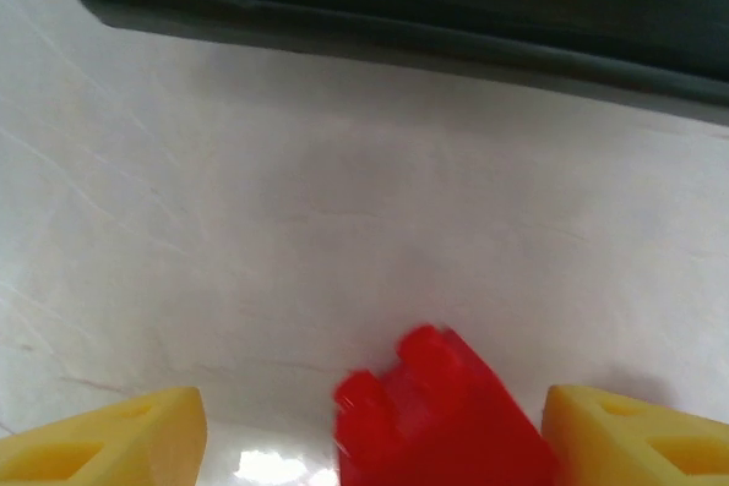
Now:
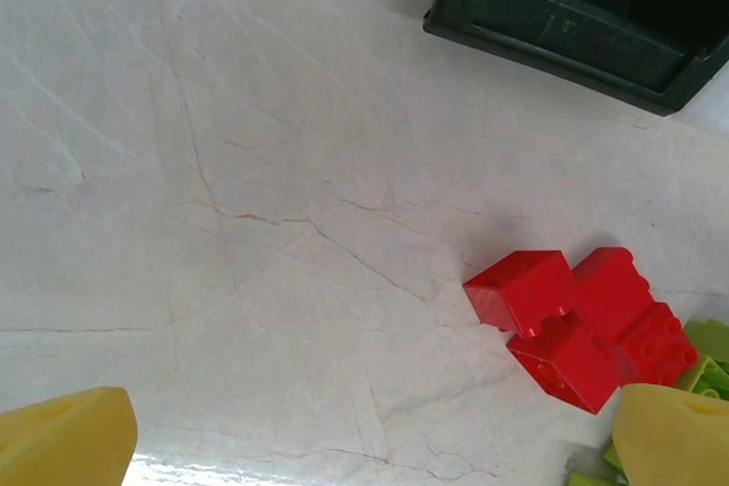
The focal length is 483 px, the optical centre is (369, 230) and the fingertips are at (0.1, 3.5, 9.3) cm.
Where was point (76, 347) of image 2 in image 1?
out of view
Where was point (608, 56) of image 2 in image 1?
[610, 11]
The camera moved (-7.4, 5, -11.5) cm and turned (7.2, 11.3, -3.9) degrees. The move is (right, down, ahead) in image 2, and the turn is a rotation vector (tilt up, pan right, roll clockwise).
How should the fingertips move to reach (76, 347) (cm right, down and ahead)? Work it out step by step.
In image 1: out of view, so can't triangulate
Estimated depth ≈ 16.7 cm
Right of the camera ≈ -10.3 cm
Down from the camera ≈ 4.1 cm
From the fingertips = (right, down, depth) - fingertips = (-10.3, 4.1, 16.7) - (0.1, 3.5, 9.3) = (-10.4, 0.6, 7.4) cm
Would closing now pinch that exact spot? no
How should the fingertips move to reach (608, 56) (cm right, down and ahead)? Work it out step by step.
In image 1: (610, 11)
Lens distortion: small
With the camera's turn undone = (610, 11) rotated by (-7.2, -11.3, 3.9) degrees = (503, 105)
Shift in x = 503 - 608 = -105 px
Pixels from centre = 503 - 369 = 134 px
Depth = (focal length * move right - pixels from centre * move ahead) / shift = (483 * (-7.4) - 134 * (-11.5)) / (-105) = (-3574.2 - (-1541)) / (-105) = -2033.2 / (-105) = 19.4 cm
Right of the camera ≈ 9.8 cm
Down from the camera ≈ -7.0 cm
From the fingertips = (right, down, depth) - fingertips = (9.8, -7.0, 19.4) - (0.1, 3.5, 9.3) = (9.7, -10.5, 10.1) cm
Would closing now pinch that exact spot? no
